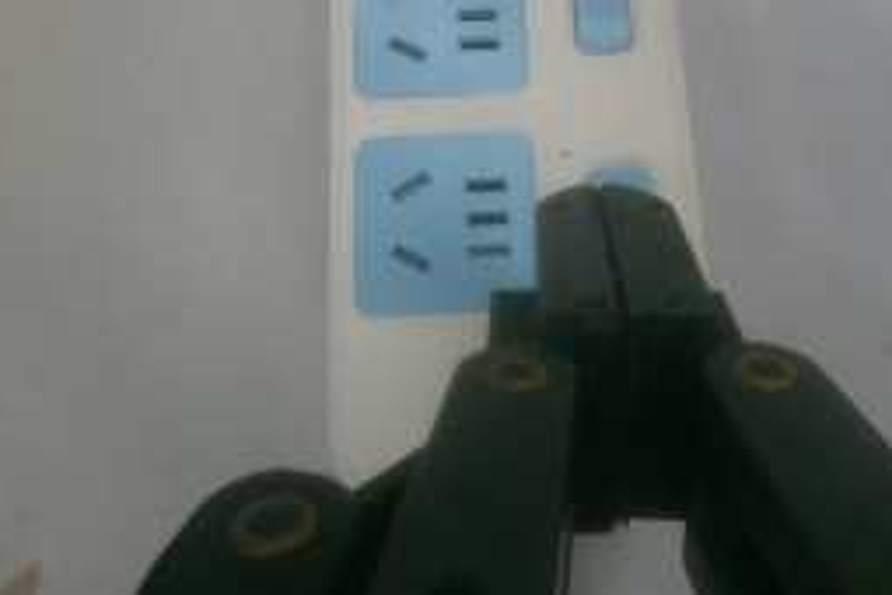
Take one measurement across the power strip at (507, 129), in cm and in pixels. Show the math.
Actual size ≈ 6.9 cm
Edge pixels: (334, 129), (687, 129)
Size in the image = 687 - 334 = 353 px
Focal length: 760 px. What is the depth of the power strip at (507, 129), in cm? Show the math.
Depth = focal length * actual size / size in the image = 760 * 6.9 / 353 = 14.9 cm
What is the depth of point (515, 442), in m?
0.063
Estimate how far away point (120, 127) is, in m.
0.176
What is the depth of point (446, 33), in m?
0.152
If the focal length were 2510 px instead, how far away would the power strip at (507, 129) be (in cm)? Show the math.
Depth = focal length * actual size / size in the image = 2510 * 6.9 / 353 = 49.1 cm
